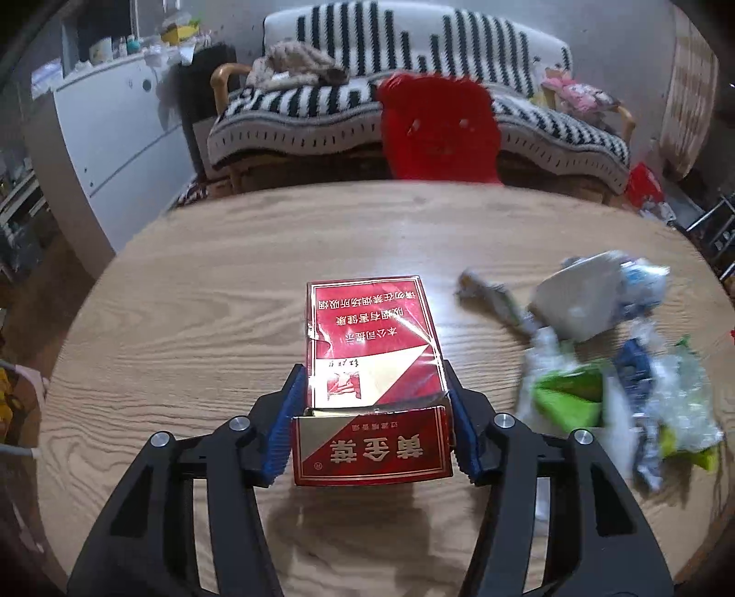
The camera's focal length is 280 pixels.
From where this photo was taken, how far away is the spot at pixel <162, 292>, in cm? 23
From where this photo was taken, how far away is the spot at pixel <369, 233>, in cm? 27
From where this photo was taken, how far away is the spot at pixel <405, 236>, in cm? 27
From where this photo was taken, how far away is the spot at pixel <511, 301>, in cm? 19
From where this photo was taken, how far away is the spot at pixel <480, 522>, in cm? 11
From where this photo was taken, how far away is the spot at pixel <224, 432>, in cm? 7
